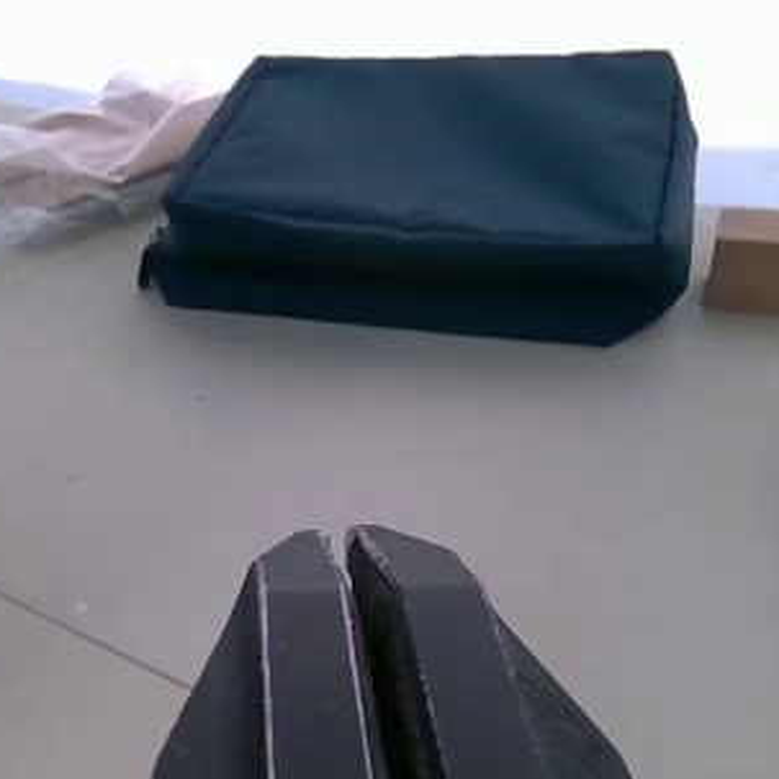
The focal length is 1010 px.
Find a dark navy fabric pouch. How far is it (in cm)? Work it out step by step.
Location: (448, 186)
Opposite edges: (165, 199), (695, 199)
Size in pixels = 695 - 165 = 530 px
Real size ≈ 23.1 cm
Distance from the camera = focal length · real size / size in pixels = 1010 · 23.1 / 530 = 44.0 cm
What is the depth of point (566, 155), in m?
0.459
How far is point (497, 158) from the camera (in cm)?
46.3
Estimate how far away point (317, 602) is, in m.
0.076
